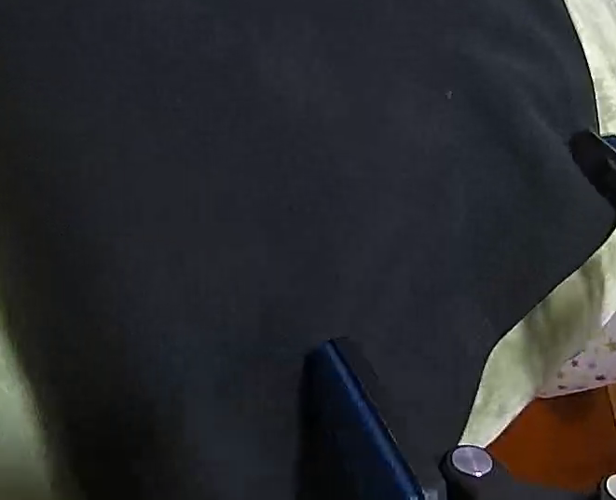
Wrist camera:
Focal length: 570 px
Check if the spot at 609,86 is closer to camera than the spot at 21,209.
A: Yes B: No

B

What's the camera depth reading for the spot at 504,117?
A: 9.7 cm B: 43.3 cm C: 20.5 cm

C

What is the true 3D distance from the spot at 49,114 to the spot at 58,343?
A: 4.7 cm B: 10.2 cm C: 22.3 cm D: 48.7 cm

A

